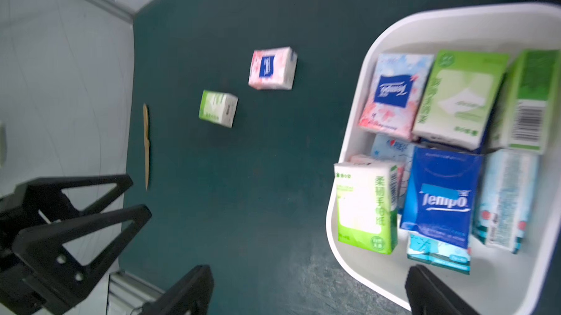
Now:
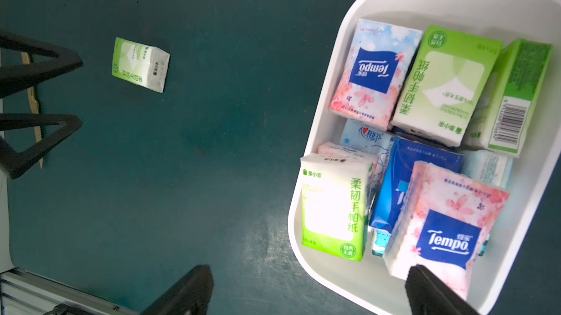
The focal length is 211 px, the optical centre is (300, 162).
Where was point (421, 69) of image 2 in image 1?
[434, 85]
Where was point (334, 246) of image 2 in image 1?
[365, 239]
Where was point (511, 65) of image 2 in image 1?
[522, 72]
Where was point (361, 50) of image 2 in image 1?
[382, 76]
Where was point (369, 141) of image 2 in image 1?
[396, 151]
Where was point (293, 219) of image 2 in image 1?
[330, 217]
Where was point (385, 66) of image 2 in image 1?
[403, 86]
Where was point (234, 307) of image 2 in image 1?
[281, 312]
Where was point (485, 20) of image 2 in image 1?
[493, 39]
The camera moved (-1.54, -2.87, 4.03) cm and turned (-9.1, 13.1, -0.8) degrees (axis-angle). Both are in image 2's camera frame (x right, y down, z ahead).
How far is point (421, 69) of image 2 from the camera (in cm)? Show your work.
Same point in image 1: (434, 85)
Lens distortion: small, but non-square pixels can throw off triangulation
Depth by eye ≈ 16.5 cm
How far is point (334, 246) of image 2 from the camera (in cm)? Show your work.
Same point in image 1: (365, 239)
Lens distortion: small
With the camera's turn undone = (365, 239) rotated by (9.1, -13.1, 0.8) degrees = (312, 201)
Shift in y = 201 - 246 = -45 px
Pixels from centre = 201 - 162 = 39 px
Depth = (focal length × move down - pixels from centre × move ahead) / shift = (211 × (-2.87) - 39 × 4.03) / (-45) = (-605.57 - 157.17) / (-45) = -762.74 / (-45) = 16.9 cm
